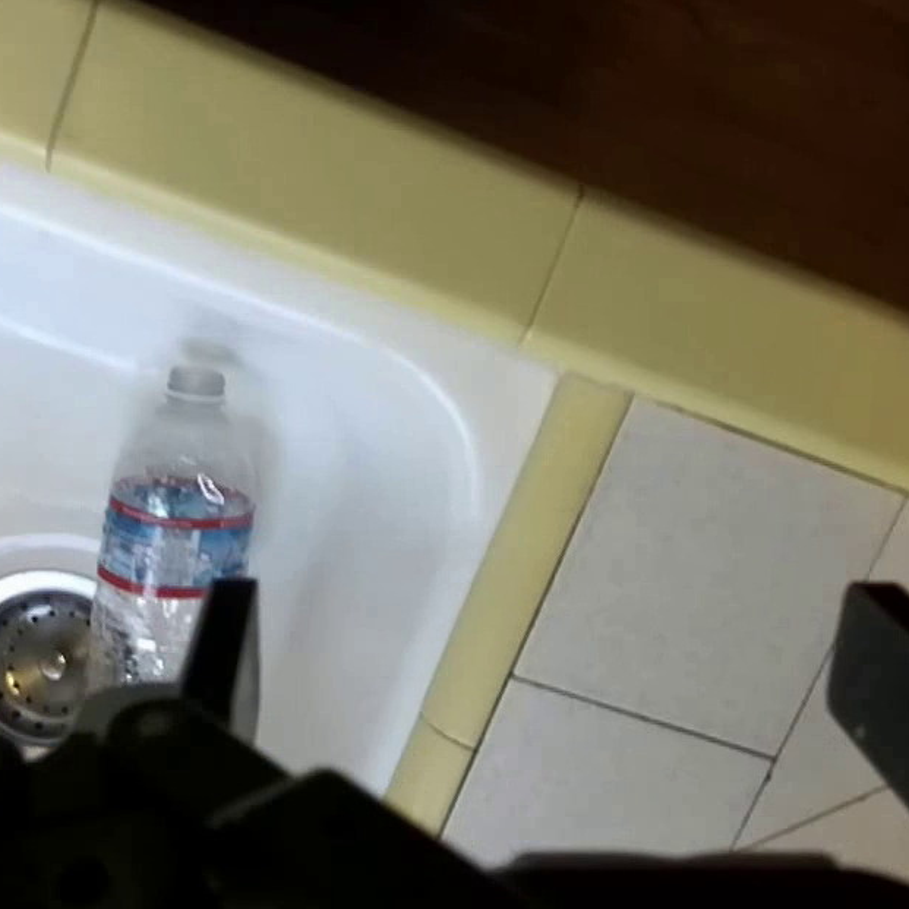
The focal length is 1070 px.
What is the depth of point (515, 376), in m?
0.376
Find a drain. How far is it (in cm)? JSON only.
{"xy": [15, 637], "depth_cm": 56.4}
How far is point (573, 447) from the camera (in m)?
0.380
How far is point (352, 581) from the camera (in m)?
0.492
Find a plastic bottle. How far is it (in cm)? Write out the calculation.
Position in the image: (177, 520)
Opposite edges: (106, 521), (247, 544)
Size in pixels = √((247 − 106)² + (544 − 521)²) = 143 px
True size ≈ 6.7 cm
Distance = focal length × true size / size in pixels = 1070 × 6.7 / 143 = 50.1 cm
